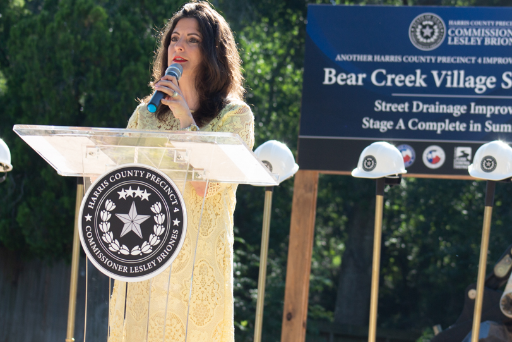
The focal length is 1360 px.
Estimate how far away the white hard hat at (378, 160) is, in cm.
640.2
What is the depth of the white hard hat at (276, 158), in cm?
662.5
